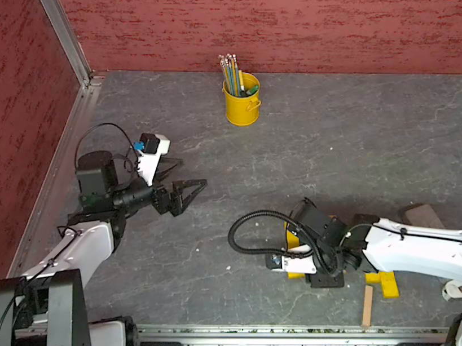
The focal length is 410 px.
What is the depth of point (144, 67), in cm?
125.5
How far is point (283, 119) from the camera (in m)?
1.131
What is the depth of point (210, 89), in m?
1.202
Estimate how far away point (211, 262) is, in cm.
88.1
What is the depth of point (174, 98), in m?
1.181
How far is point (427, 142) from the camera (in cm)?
109.1
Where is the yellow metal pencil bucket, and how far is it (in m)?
(244, 111), 1.068 m
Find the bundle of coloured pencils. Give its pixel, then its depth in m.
(233, 77), 1.043 m
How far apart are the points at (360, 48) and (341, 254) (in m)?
0.708
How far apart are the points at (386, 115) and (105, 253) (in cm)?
82.0
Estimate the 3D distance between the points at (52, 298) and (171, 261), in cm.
45.8
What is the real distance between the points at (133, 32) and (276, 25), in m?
0.405
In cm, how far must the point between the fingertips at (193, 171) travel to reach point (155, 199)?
10.5
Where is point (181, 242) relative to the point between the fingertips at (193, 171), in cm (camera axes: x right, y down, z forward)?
-3.7, 16.6, 6.2
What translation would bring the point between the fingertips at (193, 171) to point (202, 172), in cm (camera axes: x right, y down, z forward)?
-0.9, 2.7, 18.2
